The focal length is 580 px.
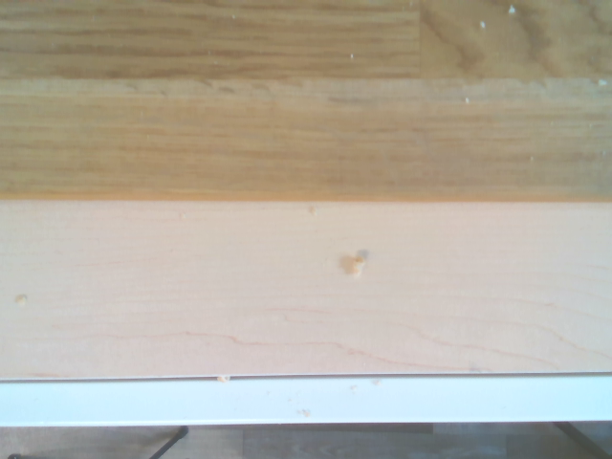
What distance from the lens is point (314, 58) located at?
0.229 m

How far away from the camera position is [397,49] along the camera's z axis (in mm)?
229
